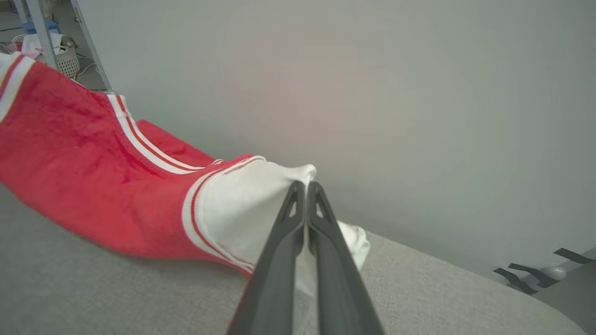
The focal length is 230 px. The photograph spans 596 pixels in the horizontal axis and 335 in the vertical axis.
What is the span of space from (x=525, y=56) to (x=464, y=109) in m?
0.09

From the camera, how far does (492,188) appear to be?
15.49 inches

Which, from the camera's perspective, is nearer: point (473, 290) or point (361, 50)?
point (473, 290)

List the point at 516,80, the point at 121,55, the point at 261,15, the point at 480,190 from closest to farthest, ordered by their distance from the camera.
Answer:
the point at 516,80
the point at 261,15
the point at 480,190
the point at 121,55

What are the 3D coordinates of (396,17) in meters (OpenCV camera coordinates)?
(0.129, -0.195, 0.292)

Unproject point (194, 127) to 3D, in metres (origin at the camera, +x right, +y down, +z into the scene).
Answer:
(-0.256, -0.098, 0.565)

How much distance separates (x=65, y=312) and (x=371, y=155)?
17.49 inches

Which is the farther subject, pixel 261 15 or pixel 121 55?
pixel 121 55

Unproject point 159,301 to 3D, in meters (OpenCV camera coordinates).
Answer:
(-0.117, 0.115, 0.190)

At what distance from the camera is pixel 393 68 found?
0.33 metres

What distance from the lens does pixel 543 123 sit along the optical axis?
1.000ft

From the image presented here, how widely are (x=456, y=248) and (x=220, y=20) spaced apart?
2.180ft

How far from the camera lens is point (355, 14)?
1.004 feet

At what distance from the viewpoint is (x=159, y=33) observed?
1.418 ft

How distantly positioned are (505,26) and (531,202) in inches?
12.17

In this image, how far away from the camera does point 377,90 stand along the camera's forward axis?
14.09 inches

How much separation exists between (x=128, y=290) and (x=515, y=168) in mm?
536

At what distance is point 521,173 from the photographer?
14.14 inches

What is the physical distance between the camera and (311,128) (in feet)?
1.47

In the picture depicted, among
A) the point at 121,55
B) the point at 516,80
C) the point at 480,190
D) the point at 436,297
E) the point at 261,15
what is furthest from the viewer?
the point at 121,55

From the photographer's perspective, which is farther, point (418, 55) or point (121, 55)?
point (121, 55)

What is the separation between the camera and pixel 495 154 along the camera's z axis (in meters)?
0.36

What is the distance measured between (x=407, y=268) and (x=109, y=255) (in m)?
0.32
